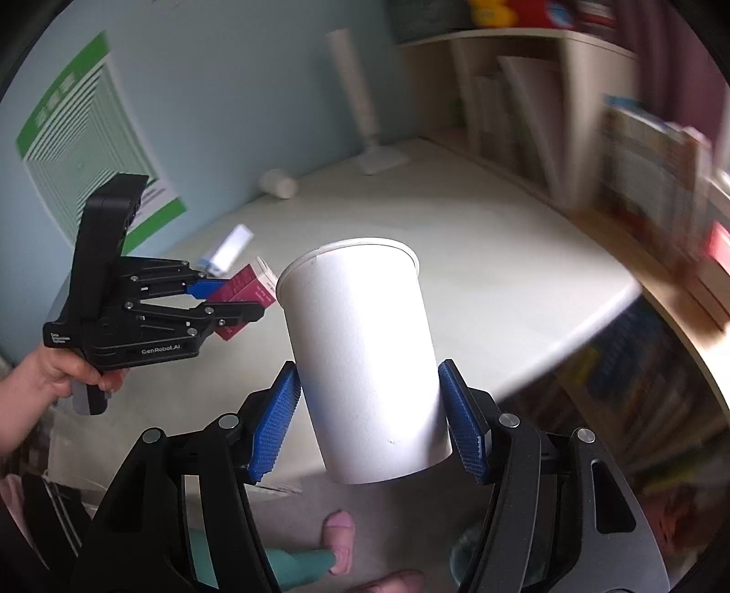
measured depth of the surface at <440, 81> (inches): 22.0
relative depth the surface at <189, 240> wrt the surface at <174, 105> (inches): 8.3
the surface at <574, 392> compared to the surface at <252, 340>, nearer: surface at <252, 340>
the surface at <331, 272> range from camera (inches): 4.0
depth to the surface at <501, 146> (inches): 16.4
